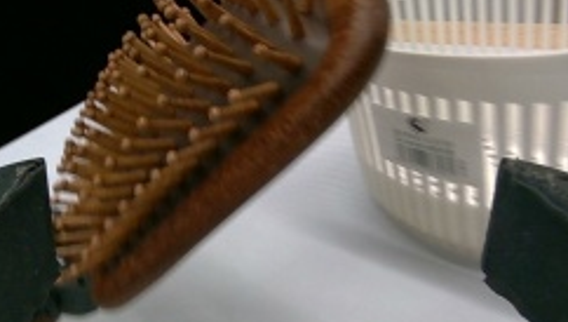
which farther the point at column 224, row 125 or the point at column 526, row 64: the point at column 526, row 64
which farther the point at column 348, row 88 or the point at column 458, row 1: the point at column 458, row 1
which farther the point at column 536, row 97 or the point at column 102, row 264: the point at column 536, row 97
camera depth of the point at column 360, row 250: 26 cm
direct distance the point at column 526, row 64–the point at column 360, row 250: 12 cm
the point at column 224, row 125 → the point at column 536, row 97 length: 11 cm
